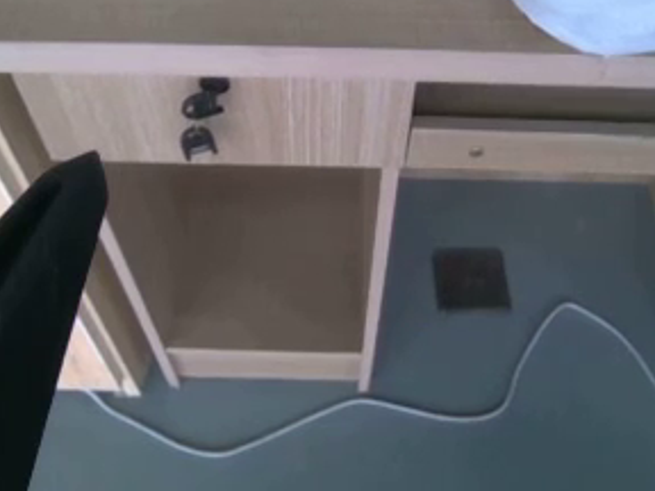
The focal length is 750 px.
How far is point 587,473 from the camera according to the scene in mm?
1042

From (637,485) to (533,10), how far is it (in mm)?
803

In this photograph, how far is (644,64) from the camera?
19.50 inches

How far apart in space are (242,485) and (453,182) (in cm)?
61.6

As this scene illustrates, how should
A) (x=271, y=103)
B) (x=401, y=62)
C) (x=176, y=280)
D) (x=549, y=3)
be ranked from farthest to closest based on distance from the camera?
(x=176, y=280) > (x=271, y=103) > (x=401, y=62) > (x=549, y=3)

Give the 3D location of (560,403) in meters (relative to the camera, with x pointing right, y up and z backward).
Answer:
(0.337, -0.232, -1.092)

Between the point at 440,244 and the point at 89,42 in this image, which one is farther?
the point at 440,244

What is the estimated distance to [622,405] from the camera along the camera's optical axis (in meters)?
1.092

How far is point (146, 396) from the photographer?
108.4 centimetres

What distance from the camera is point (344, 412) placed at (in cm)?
107.8

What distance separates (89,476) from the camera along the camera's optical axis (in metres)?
1.020

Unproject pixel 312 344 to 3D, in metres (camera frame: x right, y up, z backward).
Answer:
(-0.022, -0.133, -0.989)

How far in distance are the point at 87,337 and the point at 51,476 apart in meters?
0.277

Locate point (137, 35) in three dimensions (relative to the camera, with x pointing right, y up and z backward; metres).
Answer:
(-0.128, 0.140, -0.487)

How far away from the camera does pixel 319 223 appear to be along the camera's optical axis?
3.558 feet

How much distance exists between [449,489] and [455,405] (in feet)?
0.390

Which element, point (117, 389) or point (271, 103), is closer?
point (271, 103)

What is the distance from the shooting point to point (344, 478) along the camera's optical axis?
1030 millimetres

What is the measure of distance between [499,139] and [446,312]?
608 mm

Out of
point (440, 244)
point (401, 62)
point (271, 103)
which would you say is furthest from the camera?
point (440, 244)

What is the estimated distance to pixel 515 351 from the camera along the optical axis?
1131mm

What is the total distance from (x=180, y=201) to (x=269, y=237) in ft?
0.455

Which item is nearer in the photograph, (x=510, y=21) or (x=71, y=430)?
(x=510, y=21)
